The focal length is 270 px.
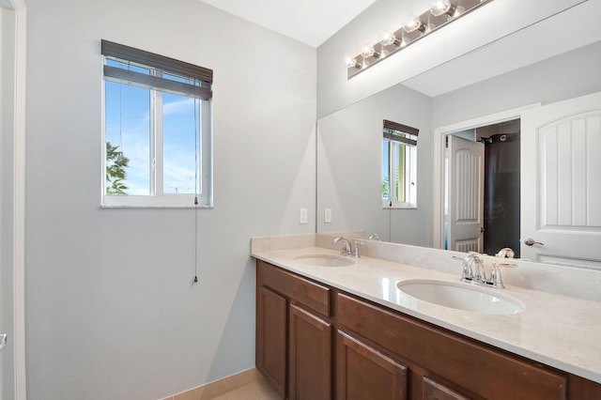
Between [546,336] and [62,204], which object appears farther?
[62,204]

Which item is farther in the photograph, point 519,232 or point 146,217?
point 146,217

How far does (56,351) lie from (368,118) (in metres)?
2.16

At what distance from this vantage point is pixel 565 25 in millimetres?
1037

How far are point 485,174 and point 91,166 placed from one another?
196cm

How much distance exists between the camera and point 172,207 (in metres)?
1.61

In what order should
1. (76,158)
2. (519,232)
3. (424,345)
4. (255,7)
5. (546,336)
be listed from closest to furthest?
(546,336) → (424,345) → (519,232) → (76,158) → (255,7)

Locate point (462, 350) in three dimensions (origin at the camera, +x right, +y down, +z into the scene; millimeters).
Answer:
(455, 423, 763)

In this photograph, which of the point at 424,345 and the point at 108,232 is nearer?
the point at 424,345

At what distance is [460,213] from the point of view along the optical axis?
1.39 metres

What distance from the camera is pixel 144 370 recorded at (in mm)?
1539

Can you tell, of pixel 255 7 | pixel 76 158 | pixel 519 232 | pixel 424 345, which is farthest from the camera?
pixel 255 7

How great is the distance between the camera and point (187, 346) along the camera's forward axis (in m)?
1.66

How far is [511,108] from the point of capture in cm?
118

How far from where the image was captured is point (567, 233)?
1046mm

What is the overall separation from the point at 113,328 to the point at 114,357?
0.16 metres

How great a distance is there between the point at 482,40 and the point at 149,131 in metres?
1.83

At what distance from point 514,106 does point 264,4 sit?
5.06ft

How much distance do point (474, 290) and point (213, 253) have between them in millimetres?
1424

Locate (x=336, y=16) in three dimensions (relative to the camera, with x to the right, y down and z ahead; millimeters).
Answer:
(250, -1270, 1879)

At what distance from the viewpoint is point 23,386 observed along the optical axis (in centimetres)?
123

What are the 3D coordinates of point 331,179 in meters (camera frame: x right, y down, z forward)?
(0.24, -0.16, 2.13)

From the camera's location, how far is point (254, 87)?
193cm
